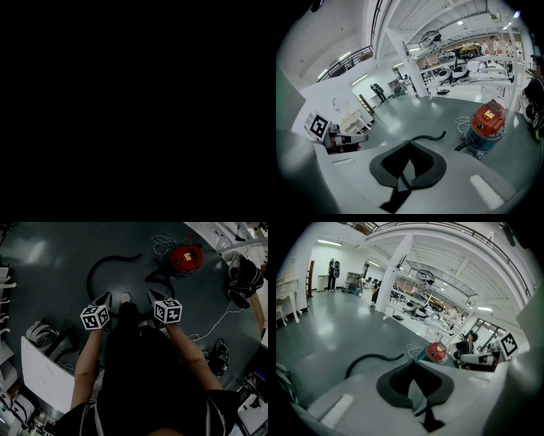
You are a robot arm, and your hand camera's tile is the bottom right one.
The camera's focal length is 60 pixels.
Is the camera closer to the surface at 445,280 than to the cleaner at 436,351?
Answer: No.
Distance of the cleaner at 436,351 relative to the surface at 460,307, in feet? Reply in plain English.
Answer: It comes to 5.4 feet.
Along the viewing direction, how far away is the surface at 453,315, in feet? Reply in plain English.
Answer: 4.2 feet.
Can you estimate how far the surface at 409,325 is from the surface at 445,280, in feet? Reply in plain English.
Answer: About 5.8 feet, straight-line.
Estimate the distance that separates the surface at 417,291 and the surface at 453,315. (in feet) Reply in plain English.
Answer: I get 3.5 feet.
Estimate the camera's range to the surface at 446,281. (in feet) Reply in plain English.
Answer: About 4.6 feet from the camera.
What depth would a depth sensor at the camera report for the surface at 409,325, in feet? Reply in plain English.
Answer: Looks like 6.8 feet.
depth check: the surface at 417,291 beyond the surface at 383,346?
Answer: Yes.
